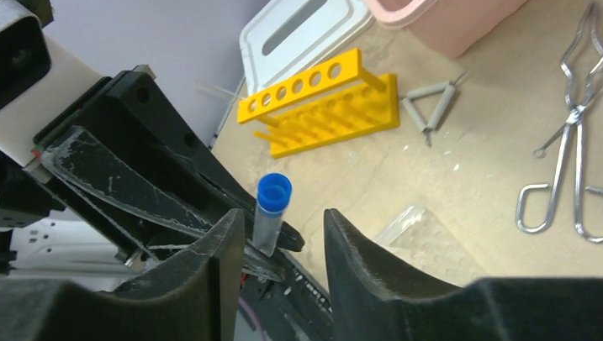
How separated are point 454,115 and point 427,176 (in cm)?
8.0

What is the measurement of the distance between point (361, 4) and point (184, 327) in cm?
59.7

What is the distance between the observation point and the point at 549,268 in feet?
1.150

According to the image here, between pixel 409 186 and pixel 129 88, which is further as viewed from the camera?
pixel 409 186

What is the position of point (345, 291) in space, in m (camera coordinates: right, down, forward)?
(0.011, 0.031, 0.092)

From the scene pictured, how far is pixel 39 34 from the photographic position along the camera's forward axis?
14.3 cm

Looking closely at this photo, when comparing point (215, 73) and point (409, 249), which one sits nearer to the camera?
point (409, 249)

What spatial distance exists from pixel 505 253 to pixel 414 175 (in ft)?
0.439

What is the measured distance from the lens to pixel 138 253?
0.680 ft

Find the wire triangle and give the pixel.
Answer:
[429, 92]

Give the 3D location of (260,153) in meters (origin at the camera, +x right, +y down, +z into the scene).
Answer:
(-0.076, -0.031, 0.671)

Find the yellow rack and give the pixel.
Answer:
(315,104)

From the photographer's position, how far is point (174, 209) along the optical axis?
0.175 metres

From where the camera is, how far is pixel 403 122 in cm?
49.0

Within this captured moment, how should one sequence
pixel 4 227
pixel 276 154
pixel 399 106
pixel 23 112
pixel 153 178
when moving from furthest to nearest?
pixel 276 154, pixel 399 106, pixel 4 227, pixel 153 178, pixel 23 112

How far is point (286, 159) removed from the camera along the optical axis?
62.3 cm

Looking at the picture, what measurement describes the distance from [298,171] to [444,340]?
0.556 metres

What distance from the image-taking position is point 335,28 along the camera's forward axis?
596mm

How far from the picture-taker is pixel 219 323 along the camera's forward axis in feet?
0.293
